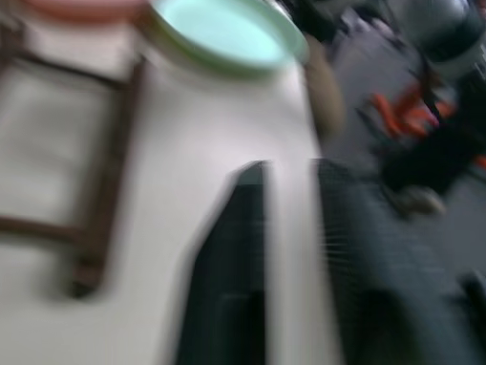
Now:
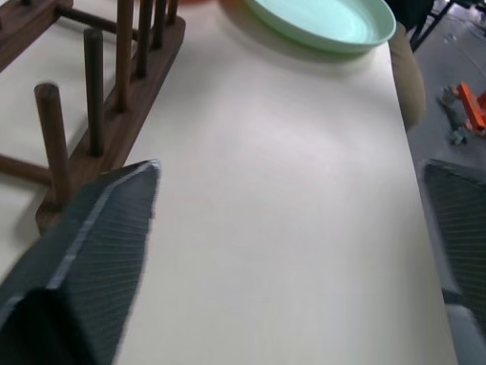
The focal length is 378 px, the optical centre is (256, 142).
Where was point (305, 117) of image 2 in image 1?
[225, 133]
